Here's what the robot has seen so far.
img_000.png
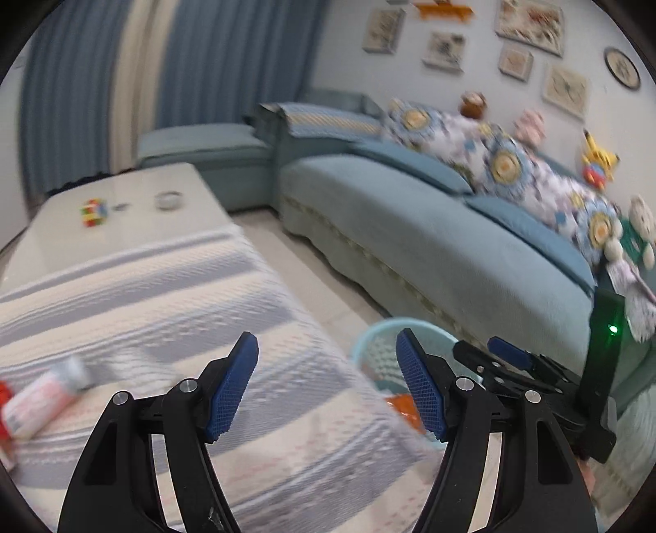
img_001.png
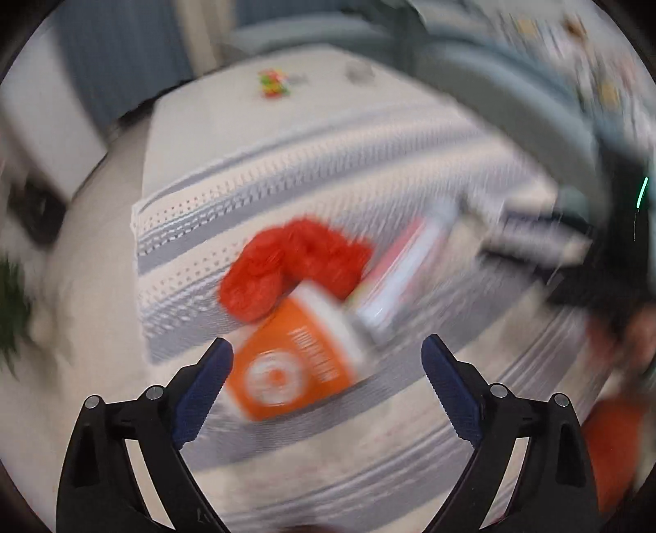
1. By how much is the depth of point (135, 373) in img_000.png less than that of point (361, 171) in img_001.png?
0.13 m
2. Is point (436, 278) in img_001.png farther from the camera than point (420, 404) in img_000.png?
Yes
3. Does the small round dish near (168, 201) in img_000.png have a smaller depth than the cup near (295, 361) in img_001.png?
No
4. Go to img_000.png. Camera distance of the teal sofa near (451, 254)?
0.66 m
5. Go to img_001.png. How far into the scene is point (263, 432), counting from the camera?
0.19 m
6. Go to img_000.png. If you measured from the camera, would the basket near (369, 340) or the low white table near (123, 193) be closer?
The basket
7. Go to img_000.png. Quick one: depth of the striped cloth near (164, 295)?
0.32 m
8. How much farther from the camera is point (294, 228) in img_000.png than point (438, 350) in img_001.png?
1.14 m
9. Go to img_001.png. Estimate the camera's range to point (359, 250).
0.23 m
